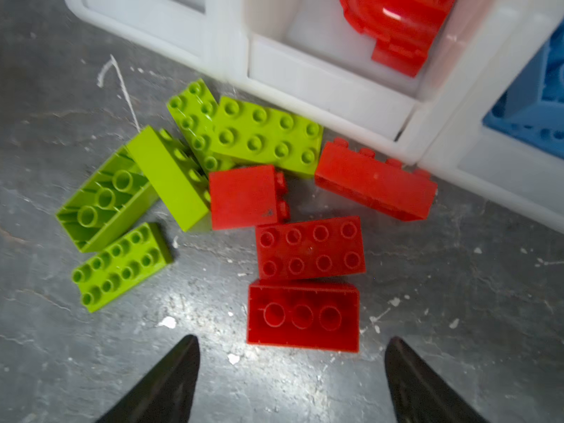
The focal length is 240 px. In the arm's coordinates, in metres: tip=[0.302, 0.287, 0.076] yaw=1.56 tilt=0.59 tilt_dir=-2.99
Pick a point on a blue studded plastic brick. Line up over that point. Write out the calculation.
Blue studded plastic brick: at (563, 94)
Going straight down, the gripper lands at: (300, 313)
Gap right in the image ≈ 0.120 m
Gap up in the image ≈ 0.098 m
Image right, in the arm's axes = (cos(yaw), sin(yaw)) = (cos(1.56), sin(1.56)) = (0.011, 1.000)
Image up, in the arm's axes = (-sin(yaw), cos(yaw)) = (-1.000, 0.011)
Move = gap right × image right + gap up × image up = 0.120 × (0.011, 1.000) + 0.098 × (-1.000, 0.011) = (-0.097, 0.121) m
Target = tip + move = (0.302, 0.287) + (-0.097, 0.121) = (0.205, 0.408) m
Distance to move = √((-0.097)² + 0.121²) = 0.155 m
Lined up before moving (within 0.02 m)? 0.155 ≥ 0.02, so no
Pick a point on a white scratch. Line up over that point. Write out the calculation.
White scratch: at (111, 62)
Going straight down, the gripper lands at: (300, 313)
Gap right in the image ≈ -0.149 m
Gap up in the image ≈ 0.169 m
Image right, in the arm's axes = (cos(yaw), sin(yaw)) = (cos(1.56), sin(1.56)) = (0.011, 1.000)
Image up, in the arm's axes = (-sin(yaw), cos(yaw)) = (-1.000, 0.011)
Move = gap right × image right + gap up × image up = -0.149 × (0.011, 1.000) + 0.169 × (-1.000, 0.011) = (-0.171, -0.147) m
Target = tip + move = (0.302, 0.287) + (-0.171, -0.147) = (0.131, 0.140) m
Distance to move = √((-0.171)² + (-0.147)²) = 0.225 m
Lined up before moving (within 0.02 m)? 0.225 ≥ 0.02, so no
